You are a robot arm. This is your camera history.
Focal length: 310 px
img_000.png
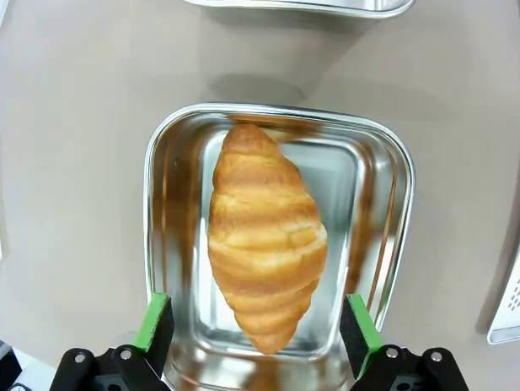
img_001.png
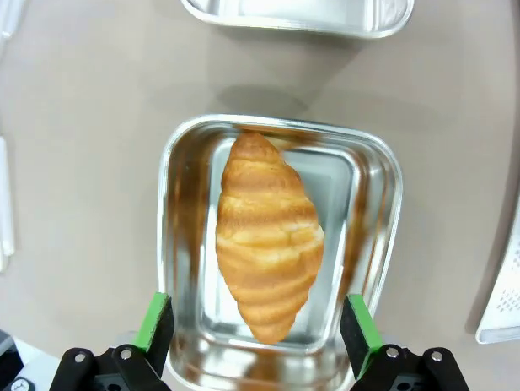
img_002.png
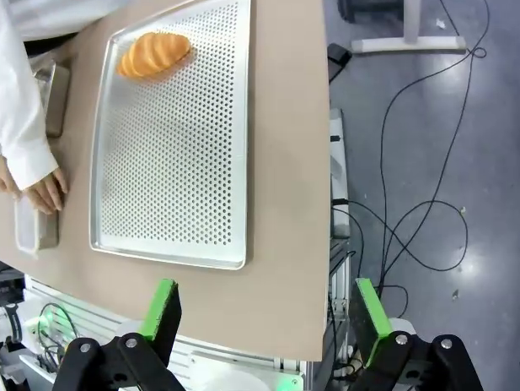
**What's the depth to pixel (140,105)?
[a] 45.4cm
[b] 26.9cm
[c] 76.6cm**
a

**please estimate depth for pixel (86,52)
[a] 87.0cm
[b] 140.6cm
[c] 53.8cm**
c

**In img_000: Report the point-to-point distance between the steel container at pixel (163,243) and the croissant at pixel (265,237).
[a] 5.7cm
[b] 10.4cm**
a

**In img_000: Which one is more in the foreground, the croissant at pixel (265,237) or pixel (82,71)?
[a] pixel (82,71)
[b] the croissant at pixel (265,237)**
b

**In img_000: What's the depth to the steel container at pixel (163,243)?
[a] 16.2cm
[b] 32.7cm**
a

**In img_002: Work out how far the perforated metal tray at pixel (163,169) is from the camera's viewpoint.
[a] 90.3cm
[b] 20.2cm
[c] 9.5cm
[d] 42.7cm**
d

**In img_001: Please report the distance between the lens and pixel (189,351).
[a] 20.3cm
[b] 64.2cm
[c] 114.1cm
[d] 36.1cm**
a

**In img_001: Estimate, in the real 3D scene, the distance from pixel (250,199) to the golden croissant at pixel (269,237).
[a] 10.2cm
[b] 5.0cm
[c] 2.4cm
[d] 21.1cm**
c

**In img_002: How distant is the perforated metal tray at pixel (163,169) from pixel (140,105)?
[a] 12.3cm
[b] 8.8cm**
a

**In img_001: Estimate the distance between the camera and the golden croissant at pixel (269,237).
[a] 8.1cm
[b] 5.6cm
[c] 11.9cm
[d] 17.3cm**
d

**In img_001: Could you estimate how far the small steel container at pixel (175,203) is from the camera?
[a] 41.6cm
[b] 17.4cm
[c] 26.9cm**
b

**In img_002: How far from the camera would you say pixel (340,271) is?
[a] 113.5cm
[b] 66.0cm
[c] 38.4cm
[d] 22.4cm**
a

